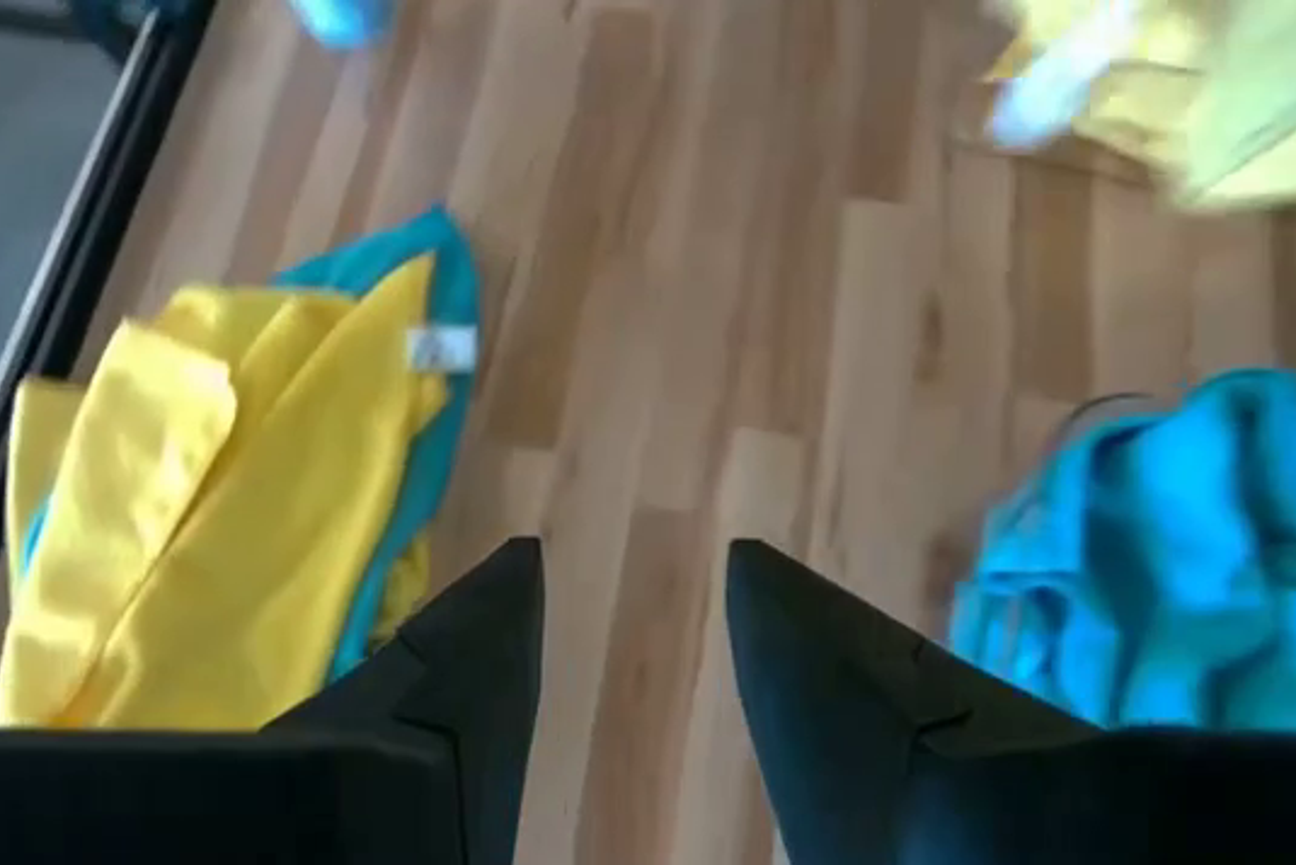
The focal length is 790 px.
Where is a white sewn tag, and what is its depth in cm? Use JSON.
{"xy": [439, 347], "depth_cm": 38.6}
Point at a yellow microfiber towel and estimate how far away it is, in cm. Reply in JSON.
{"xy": [214, 463], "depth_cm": 35.3}
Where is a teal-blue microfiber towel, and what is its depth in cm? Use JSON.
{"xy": [1151, 592], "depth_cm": 28.4}
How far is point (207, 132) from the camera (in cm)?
47.5
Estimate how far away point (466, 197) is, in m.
0.451
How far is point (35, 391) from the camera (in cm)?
39.3
